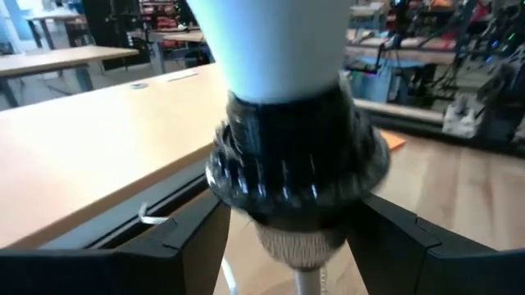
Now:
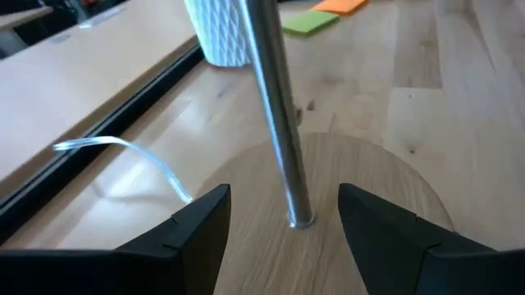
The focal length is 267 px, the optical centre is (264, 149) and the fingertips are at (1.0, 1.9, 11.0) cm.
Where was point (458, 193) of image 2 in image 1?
out of view
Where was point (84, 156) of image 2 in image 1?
[138, 228]
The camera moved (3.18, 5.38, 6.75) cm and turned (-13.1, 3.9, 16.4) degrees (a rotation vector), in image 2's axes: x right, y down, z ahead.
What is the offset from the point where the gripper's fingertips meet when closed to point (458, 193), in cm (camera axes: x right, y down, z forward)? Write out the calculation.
Same point in image 1: out of view, so can't triangulate
Estimated depth ~ 16.7 cm
Right of the camera ~ 12.4 cm
Down from the camera ~ 2.8 cm
Offset = (right, down, depth) - fingertips = (12.4, 2.8, 16.7) - (1.0, 1.9, 11.0) = (11.4, 0.9, 5.7) cm
Would closing now pinch that exact spot? no
